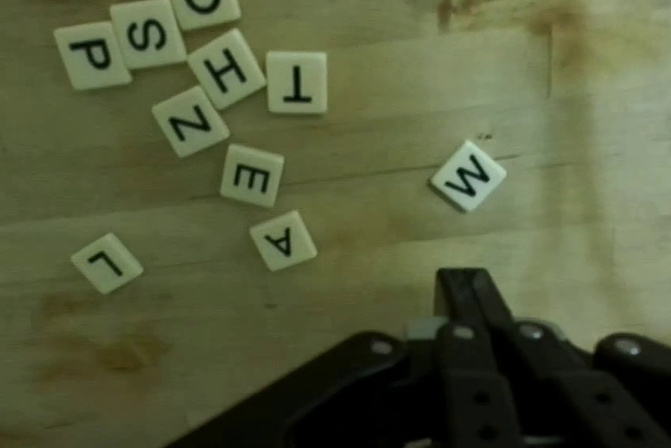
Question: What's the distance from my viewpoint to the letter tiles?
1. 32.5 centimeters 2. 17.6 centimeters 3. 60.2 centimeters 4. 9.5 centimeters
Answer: 2

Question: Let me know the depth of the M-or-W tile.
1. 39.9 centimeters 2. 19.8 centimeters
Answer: 2

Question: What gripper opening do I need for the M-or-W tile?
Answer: 1.9 centimeters

